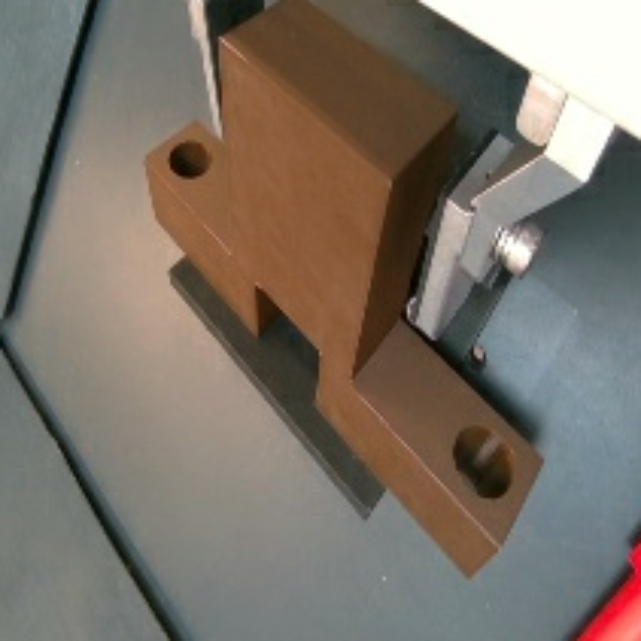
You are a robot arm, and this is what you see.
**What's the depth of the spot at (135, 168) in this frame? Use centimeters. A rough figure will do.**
27 centimeters

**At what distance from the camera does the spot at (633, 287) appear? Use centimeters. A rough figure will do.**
17 centimeters

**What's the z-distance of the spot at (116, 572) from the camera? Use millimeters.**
285 millimeters

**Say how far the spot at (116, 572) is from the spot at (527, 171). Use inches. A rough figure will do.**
11 inches

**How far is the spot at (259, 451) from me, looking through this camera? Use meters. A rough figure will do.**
0.24 meters

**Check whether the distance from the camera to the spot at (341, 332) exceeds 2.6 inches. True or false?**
true

